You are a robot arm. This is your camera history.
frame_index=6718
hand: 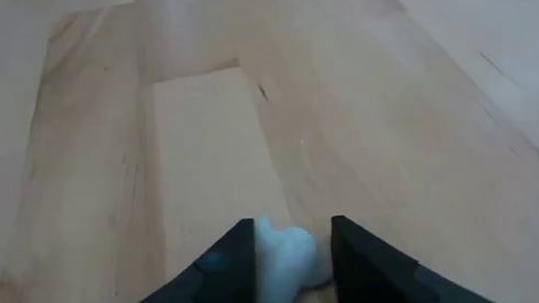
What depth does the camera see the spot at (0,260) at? 10.1 cm.
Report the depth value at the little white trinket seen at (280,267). 9.5 cm.
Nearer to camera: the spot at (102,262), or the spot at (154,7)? The spot at (102,262).
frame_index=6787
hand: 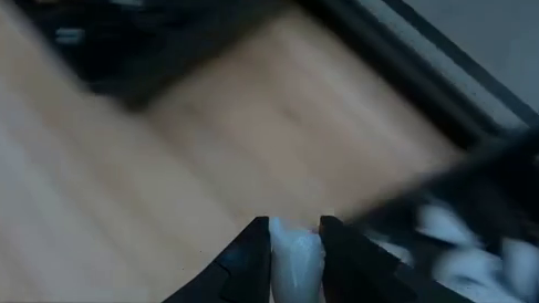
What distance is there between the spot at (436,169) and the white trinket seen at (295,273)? 15.9 cm.
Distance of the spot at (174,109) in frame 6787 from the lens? 20.9 cm.
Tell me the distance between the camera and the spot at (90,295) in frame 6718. 9.6 cm.
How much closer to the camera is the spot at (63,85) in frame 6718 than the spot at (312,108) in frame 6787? 7.6 cm.
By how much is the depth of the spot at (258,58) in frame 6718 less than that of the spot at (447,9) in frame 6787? 12.7 cm.
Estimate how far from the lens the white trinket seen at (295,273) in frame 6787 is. 9.3 cm.
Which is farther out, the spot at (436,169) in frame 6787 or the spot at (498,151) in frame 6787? The spot at (436,169) in frame 6787.
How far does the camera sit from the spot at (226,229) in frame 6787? 18.7 cm.
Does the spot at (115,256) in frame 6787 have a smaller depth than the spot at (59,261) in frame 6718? Nope.
